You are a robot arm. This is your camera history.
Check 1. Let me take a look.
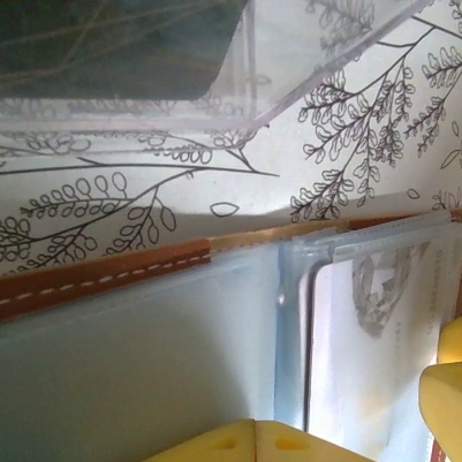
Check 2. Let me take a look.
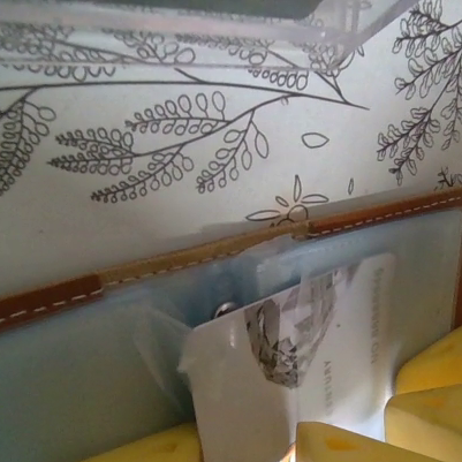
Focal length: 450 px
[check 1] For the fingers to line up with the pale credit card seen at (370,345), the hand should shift 3 cm to the right.
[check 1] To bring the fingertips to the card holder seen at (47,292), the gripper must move 3 cm to the left, 4 cm up and 0 cm back.
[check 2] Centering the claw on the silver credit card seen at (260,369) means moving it 0 cm to the right and 2 cm up.
